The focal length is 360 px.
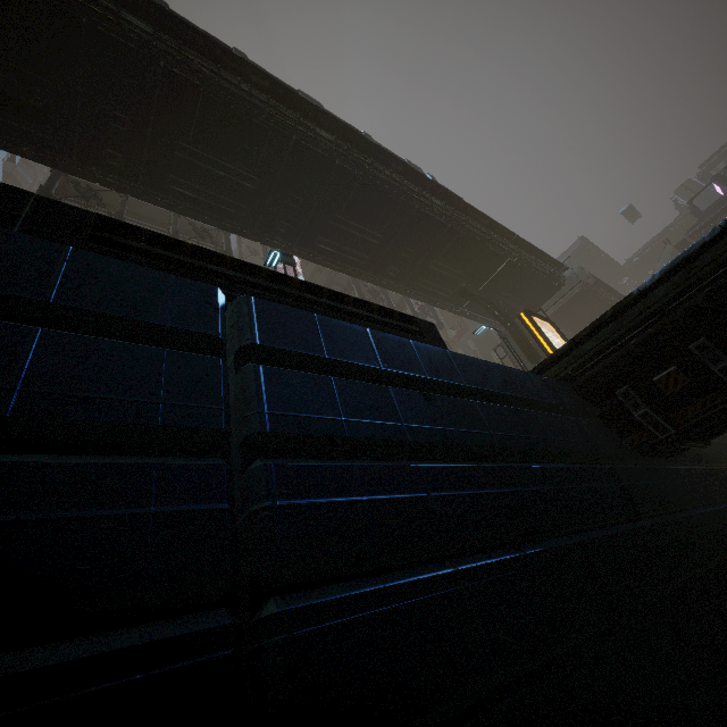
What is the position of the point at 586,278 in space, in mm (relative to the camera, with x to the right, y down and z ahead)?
(16935, -6421, 27578)

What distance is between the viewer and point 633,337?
7.39m

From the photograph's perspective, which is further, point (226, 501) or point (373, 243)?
point (373, 243)

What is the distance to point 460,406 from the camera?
4.66m

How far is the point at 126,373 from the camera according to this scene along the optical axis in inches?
99.5

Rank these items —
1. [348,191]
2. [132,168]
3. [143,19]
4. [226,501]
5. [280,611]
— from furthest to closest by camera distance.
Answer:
[348,191] > [132,168] > [143,19] > [226,501] > [280,611]

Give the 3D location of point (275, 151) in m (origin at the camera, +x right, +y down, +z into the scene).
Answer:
(-3.17, -7.64, 13.11)

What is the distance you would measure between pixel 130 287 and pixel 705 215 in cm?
4695

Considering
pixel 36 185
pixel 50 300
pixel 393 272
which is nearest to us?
pixel 50 300

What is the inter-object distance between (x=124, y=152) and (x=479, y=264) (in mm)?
16494

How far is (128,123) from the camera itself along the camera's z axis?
11.4m

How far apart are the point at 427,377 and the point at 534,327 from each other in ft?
41.2

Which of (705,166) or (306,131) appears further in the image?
(705,166)

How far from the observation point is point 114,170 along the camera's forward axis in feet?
40.3

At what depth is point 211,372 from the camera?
2920 millimetres

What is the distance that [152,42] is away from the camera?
33.7 ft

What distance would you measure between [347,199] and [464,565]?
14922 mm

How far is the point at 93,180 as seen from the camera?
13.0m

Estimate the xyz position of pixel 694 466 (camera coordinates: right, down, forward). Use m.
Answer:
(8.26, 2.56, 9.06)

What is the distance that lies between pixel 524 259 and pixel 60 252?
21922 millimetres

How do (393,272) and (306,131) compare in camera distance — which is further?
(393,272)

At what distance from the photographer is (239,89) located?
1167 centimetres

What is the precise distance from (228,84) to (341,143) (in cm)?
418
